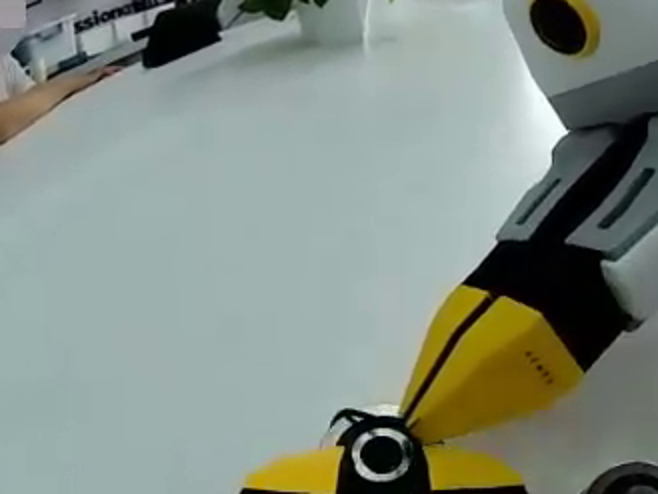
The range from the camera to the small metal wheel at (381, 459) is 12.2 cm.
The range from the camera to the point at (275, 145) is 36.6 cm.
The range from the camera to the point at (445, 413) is 10.0 cm.
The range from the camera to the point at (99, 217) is 31.7 cm.
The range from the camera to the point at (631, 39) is 9.1 cm.
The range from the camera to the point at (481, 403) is 9.7 cm.
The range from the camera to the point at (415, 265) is 21.9 cm.
